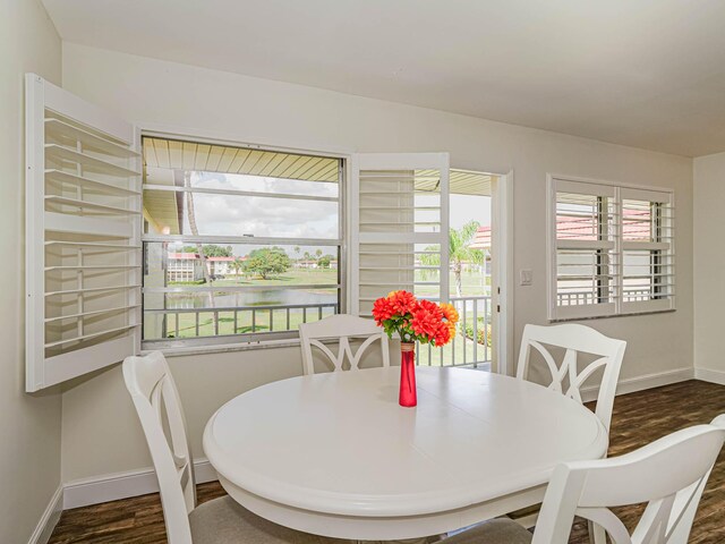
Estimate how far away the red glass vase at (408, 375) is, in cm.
148.7
